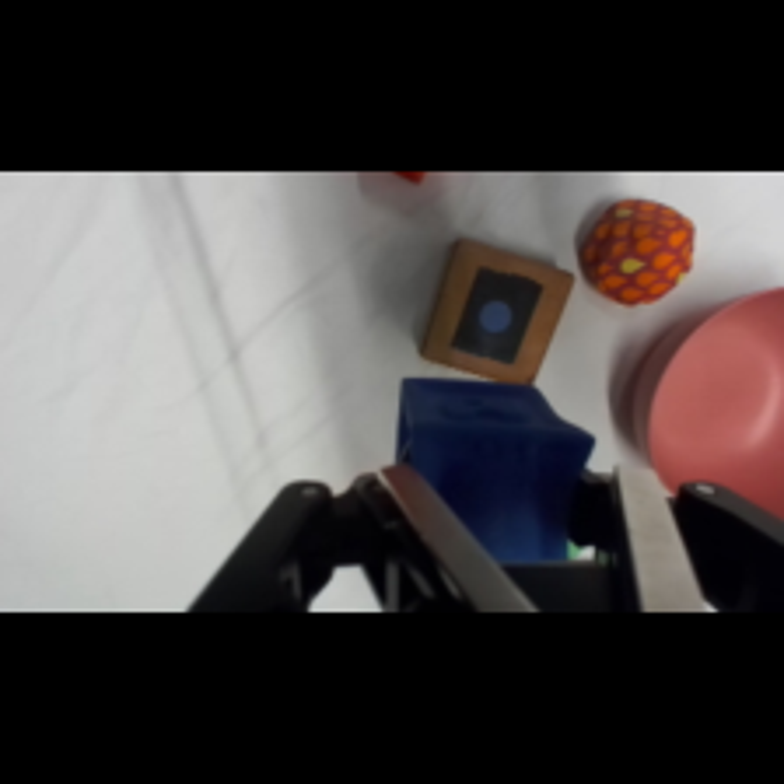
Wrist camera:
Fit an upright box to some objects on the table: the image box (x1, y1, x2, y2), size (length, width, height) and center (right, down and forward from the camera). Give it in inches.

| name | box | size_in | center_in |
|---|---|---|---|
| orange patterned ball | [581, 200, 696, 308] | [2.5, 2.5, 2.0] | [6.7, -3.9, 12.1] |

